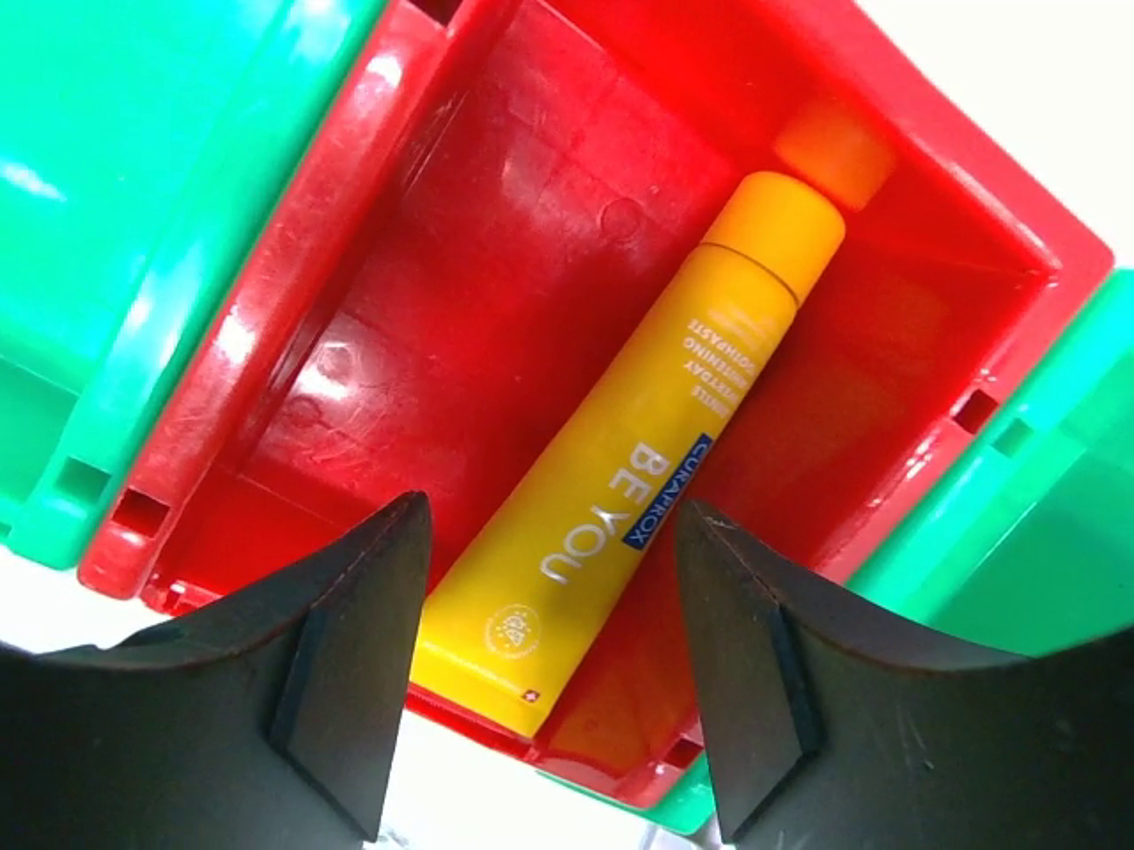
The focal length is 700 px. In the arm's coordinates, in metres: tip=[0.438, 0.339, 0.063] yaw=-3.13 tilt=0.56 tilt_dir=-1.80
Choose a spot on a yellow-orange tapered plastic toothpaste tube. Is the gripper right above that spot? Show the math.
Yellow-orange tapered plastic toothpaste tube: at (514, 618)
Going straight down, the gripper lands at: (543, 489)
Gap right in the image: about -0.007 m
Gap up in the image: about -0.032 m
Image right, in the arm's axes = (cos(yaw), sin(yaw)) = (cos(-3.13), sin(-3.13)) = (-1.000, -0.012)
Image up, in the arm's axes = (-sin(yaw), cos(yaw)) = (0.012, -1.000)
Move = gap right * image right + gap up * image up = -0.007 * (-1.000, -0.012) + (-0.032) * (0.012, -1.000) = (0.007, 0.032) m
Goal = tip + move = (0.438, 0.339) + (0.007, 0.032) = (0.445, 0.371) m
Distance to move = sqrt(0.007^2 + 0.032^2) = 0.033 m
Lined up (within 0.02 m)? 0.033 >= 0.02, so no
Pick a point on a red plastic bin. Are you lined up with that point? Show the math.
Red plastic bin: at (518, 169)
Going straight down, the gripper lands at: (543, 489)
Gap right in the image: about -0.001 m
Gap up in the image: about 0.069 m
Image right, in the arm's axes = (cos(yaw), sin(yaw)) = (cos(-3.13), sin(-3.13)) = (-1.000, -0.012)
Image up, in the arm's axes = (-sin(yaw), cos(yaw)) = (0.012, -1.000)
Move = gap right * image right + gap up * image up = -0.001 * (-1.000, -0.012) + 0.069 * (0.012, -1.000) = (0.002, -0.069) m
Goal = tip + move = (0.438, 0.339) + (0.002, -0.069) = (0.440, 0.270) m
Distance to move = sqrt(0.002^2 + (-0.069)^2) = 0.069 m
Lined up (within 0.02 m)? 0.069 >= 0.02, so no
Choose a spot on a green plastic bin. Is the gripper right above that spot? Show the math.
Green plastic bin: at (160, 119)
Going straight down, the gripper lands at: (543, 489)
Gap right in the image: about -0.082 m
Gap up in the image: about 0.079 m
Image right, in the arm's axes = (cos(yaw), sin(yaw)) = (cos(-3.13), sin(-3.13)) = (-1.000, -0.012)
Image up, in the arm's axes = (-sin(yaw), cos(yaw)) = (0.012, -1.000)
Move = gap right * image right + gap up * image up = -0.082 * (-1.000, -0.012) + 0.079 * (0.012, -1.000) = (0.083, -0.078) m
Goal = tip + move = (0.438, 0.339) + (0.083, -0.078) = (0.521, 0.261) m
Distance to move = sqrt(0.083^2 + (-0.078)^2) = 0.114 m
Lined up (within 0.02 m)? 0.114 >= 0.02, so no
